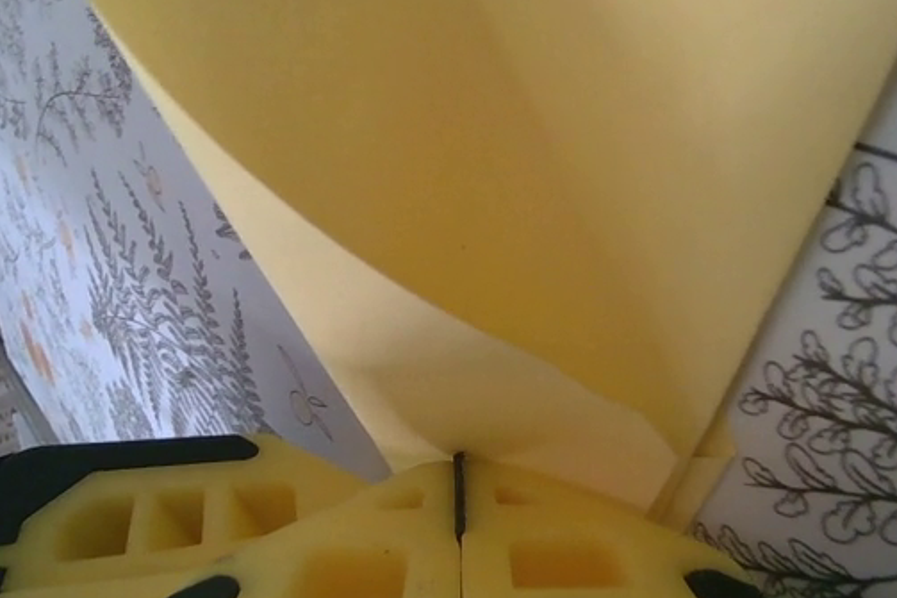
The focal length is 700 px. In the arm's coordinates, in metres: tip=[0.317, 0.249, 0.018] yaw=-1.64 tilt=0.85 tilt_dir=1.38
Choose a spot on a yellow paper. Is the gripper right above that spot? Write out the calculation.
Yellow paper: pixel (546, 58)
Where the gripper would land: (503, 465)
Gap right in the image ≈ 0.013 m
Gap up in the image ≈ 0.058 m
Image right, in the arm's axes = (cos(yaw), sin(yaw)) = (cos(-1.64), sin(-1.64)) = (-0.069, -0.998)
Image up, in the arm's axes = (-sin(yaw), cos(yaw)) = (0.998, -0.069)
Move = gap right * image right + gap up * image up = 0.013 * (-0.069, -0.998) + 0.058 * (0.998, -0.069) = (0.057, -0.017) m
Target = tip + move = (0.317, 0.249) + (0.057, -0.017) = (0.374, 0.232) m
Distance to move = sqrt(0.057^2 + (-0.017)^2) = 0.059 m
Lined up (within 0.02 m)? 0.059 >= 0.02, so no
